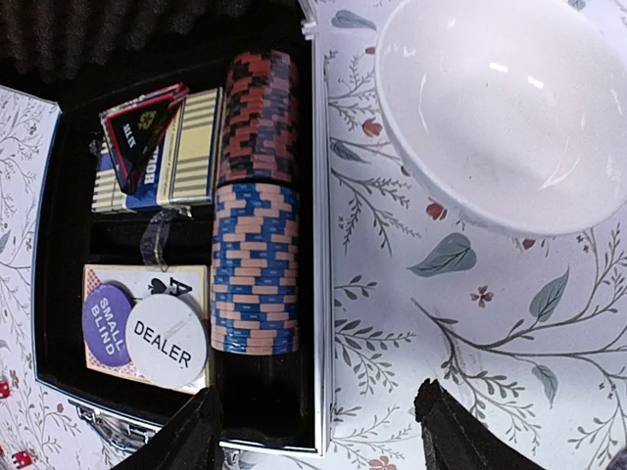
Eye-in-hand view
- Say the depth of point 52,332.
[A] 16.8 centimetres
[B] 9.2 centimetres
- A
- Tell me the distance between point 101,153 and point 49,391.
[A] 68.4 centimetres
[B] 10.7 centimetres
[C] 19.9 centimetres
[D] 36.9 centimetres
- C
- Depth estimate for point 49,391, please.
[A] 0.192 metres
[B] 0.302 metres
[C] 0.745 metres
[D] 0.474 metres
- A
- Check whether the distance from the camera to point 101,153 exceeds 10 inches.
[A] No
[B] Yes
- A
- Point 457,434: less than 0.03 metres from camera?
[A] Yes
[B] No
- B
